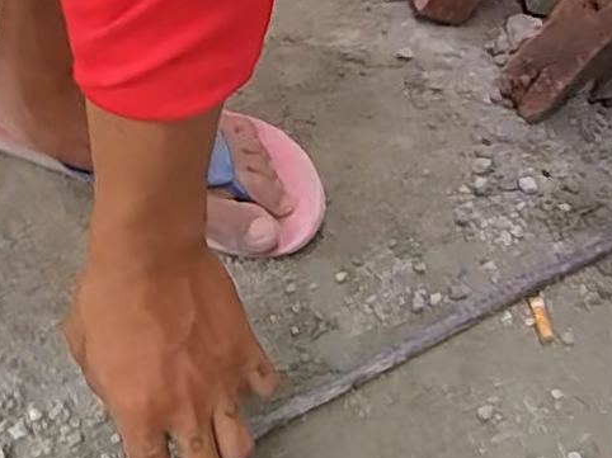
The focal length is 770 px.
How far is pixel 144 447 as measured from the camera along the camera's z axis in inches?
14.02

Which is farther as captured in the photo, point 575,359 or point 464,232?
point 464,232

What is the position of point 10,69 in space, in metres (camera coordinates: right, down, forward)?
(-0.190, -0.104, 0.500)

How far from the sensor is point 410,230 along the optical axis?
529mm

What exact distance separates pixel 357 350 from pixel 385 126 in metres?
0.193

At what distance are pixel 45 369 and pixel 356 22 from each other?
394 mm

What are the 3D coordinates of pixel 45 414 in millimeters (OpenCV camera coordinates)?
(-143, 102, 434)

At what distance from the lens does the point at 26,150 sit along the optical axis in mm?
545

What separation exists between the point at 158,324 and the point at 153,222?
1.98 inches

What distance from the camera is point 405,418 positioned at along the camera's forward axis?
17.63 inches

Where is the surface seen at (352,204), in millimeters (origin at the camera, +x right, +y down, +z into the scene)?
(33, -17, 539)

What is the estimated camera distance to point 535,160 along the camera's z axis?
57.6cm

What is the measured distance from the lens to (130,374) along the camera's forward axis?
13.69 inches

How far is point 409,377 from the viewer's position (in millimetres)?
463

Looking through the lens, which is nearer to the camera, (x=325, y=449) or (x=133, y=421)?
(x=133, y=421)

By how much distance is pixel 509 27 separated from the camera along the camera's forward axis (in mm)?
663

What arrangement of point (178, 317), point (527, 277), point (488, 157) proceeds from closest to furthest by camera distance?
point (178, 317), point (527, 277), point (488, 157)

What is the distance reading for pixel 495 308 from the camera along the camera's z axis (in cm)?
49.2

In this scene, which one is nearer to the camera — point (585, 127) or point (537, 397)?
point (537, 397)

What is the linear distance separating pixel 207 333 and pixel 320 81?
1.044 ft

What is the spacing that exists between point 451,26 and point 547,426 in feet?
1.201

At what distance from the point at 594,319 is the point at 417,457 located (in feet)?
0.506

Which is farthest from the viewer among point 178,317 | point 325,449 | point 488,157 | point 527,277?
point 488,157
